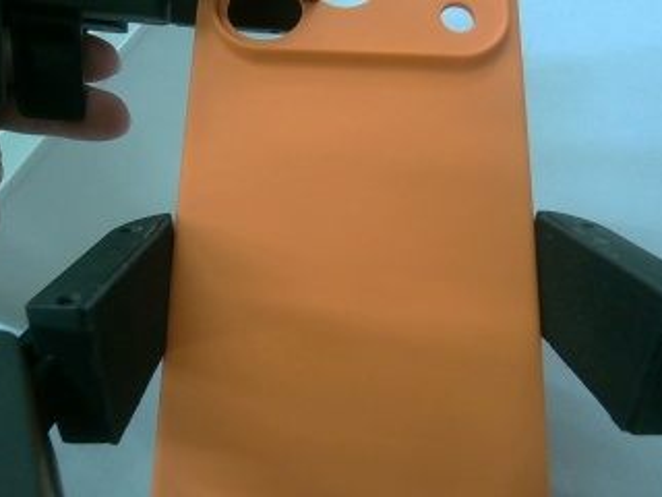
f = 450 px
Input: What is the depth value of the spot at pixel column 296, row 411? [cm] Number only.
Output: 8.0
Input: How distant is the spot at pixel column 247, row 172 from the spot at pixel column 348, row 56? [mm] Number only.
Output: 31
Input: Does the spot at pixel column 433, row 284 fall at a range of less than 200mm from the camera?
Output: yes
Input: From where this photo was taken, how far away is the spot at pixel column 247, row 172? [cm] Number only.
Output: 8.6
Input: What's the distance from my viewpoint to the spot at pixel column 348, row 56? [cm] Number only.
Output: 9.0
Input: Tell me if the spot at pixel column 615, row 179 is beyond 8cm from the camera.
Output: yes
